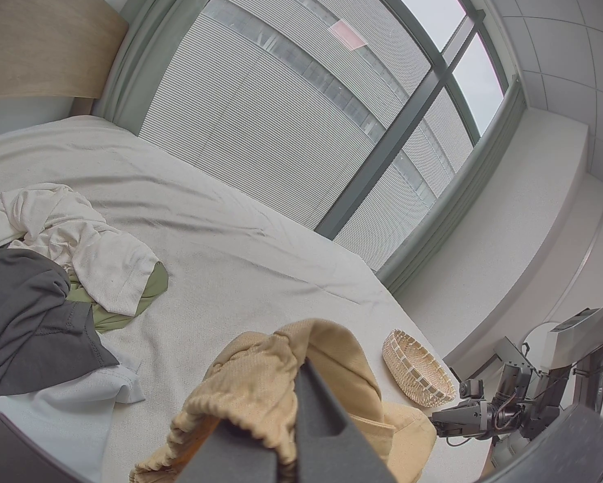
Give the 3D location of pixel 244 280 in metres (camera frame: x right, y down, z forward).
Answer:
(-0.130, 0.089, 0.468)

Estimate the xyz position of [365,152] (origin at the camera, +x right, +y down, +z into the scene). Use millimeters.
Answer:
(461, -624, 1414)

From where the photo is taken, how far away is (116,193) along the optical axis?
379 mm

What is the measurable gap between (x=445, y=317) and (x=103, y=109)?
2.696 meters

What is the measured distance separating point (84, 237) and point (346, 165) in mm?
1450

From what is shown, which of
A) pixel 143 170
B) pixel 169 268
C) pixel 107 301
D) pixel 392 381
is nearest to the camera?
pixel 107 301

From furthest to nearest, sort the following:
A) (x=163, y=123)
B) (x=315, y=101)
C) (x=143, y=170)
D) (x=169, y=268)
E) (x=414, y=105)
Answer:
(x=414, y=105), (x=315, y=101), (x=163, y=123), (x=143, y=170), (x=169, y=268)

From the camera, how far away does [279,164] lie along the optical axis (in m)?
1.234

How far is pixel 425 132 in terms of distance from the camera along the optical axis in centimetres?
135.6

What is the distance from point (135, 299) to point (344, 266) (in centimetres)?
100.8

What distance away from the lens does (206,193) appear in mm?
748

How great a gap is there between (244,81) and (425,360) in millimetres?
1473

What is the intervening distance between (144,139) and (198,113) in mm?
320

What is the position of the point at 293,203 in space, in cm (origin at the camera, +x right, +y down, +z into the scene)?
(-4.8, -25.4, 140.7)

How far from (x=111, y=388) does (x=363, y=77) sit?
1.650 meters

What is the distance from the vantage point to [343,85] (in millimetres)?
1117

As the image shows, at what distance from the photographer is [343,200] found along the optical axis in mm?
1488

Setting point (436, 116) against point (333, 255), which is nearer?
point (333, 255)

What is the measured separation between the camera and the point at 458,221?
1.755 metres

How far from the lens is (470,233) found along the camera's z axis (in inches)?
65.83

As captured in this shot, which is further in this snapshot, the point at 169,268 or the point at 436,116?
the point at 436,116

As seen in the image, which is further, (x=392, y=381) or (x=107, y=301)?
(x=392, y=381)

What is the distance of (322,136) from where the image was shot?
124.8cm
